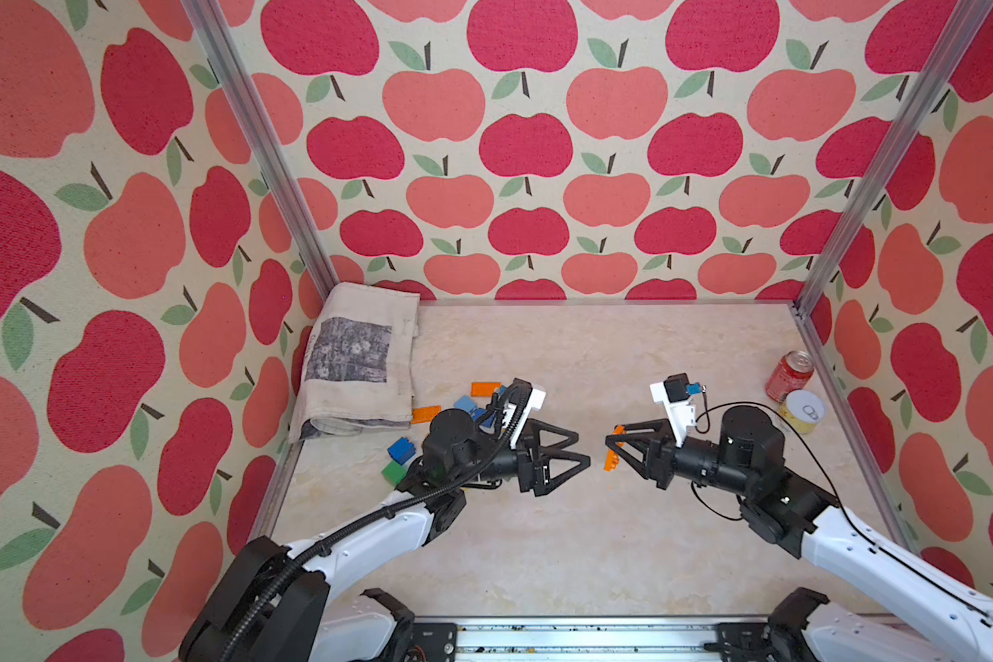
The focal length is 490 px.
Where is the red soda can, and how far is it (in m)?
(793, 372), 0.971 m
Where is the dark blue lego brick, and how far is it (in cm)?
(400, 451), 95.2 cm
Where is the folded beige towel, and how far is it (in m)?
(356, 375), 1.021 m
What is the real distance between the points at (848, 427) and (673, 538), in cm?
47.9
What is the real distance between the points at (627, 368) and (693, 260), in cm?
32.1
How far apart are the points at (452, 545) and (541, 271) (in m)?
0.66
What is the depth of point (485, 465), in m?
0.57
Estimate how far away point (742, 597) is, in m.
0.81
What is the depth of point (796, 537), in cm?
55.0
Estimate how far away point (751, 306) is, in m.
1.24
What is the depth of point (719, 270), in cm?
120.9
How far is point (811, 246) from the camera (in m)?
1.14
